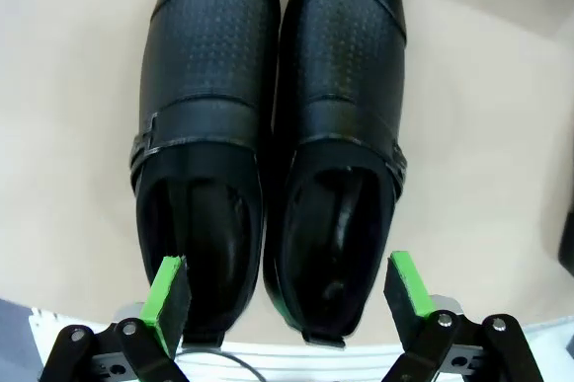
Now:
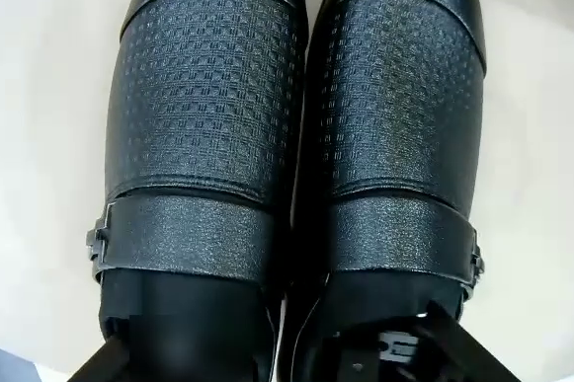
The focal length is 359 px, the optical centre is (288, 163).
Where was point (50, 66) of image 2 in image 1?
[88, 41]
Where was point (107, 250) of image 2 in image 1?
[153, 140]
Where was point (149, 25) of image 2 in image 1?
[177, 7]
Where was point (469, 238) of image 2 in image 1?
[390, 136]
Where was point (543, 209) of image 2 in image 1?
[473, 154]
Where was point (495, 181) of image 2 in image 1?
[427, 127]
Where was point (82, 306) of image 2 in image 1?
[97, 242]
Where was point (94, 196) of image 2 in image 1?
[117, 141]
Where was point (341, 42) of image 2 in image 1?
[301, 19]
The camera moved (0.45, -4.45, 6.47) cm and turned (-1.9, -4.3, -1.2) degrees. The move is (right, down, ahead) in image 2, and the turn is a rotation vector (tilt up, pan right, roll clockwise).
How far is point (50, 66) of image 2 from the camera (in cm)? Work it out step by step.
Match in image 1: (88, 41)
Lens distortion: too large to triangulate
Depth by eye ≈ 16.0 cm
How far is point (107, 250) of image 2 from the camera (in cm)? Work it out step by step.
Match in image 1: (153, 140)
Lens distortion: too large to triangulate
Depth by eye ≈ 10.1 cm
